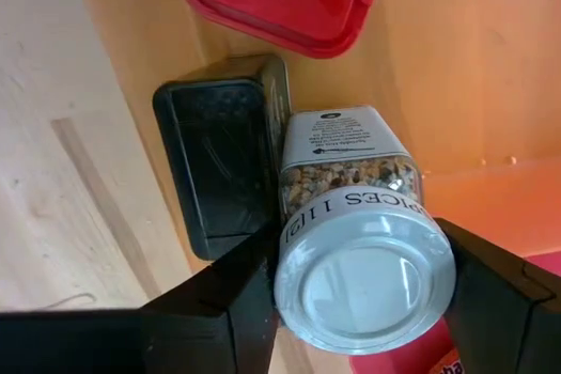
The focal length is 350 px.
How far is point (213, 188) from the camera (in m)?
0.10
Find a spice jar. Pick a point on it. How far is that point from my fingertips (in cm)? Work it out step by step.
Where the fingertips would meet: pixel (365, 238), depth ≈ 10.9 cm
Spice jar: pixel (359, 230), depth ≈ 8.2 cm
Ahead = object depth - fingertip depth = 8.2 - 10.9 = -2.7 cm
Right of the fingertips ≈ -0.4 cm
Down from the fingertips ≈ -0.7 cm
Straight-line distance = sqrt(ahead^2 + right^2 + down^2) = sqrt((-2.7)^2 + (-0.4)^2 + (-0.7)^2) = 2.8 cm
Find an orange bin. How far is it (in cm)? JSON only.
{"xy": [503, 86], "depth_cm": 17.8}
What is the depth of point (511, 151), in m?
0.19
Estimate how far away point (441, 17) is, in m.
0.16
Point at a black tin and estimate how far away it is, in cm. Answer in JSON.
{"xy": [215, 165], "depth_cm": 10.1}
